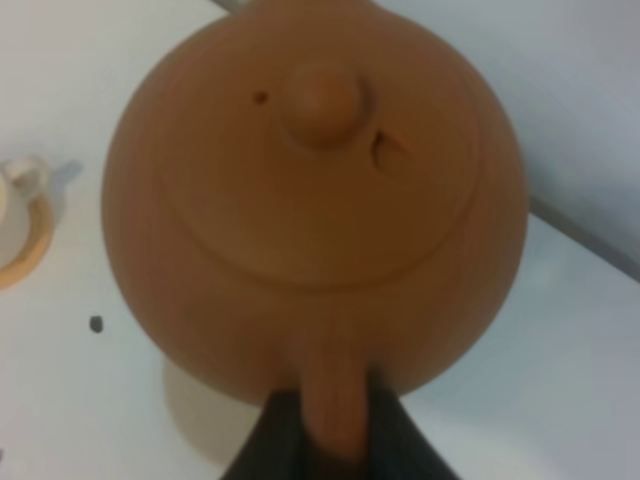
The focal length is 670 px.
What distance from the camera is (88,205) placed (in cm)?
38.4

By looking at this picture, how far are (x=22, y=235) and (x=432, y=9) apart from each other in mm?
256

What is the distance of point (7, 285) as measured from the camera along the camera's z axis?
1.184 ft

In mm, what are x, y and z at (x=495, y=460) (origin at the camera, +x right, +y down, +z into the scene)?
(91, 115, 352)

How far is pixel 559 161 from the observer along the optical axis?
41.7 cm

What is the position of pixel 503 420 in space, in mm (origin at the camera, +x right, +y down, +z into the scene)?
(98, 96, 359)

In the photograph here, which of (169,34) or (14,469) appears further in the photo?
(169,34)

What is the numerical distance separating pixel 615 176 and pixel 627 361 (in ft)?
0.351

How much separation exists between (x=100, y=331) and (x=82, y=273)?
0.116 feet

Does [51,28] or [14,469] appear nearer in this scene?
[14,469]

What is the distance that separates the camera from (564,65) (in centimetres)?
36.0

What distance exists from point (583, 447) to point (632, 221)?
0.139 metres

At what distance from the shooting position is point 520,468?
0.351m

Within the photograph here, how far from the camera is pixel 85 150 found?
1.297ft

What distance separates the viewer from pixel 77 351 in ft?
1.164

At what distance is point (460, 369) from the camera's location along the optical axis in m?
0.367

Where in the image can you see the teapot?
(315,191)
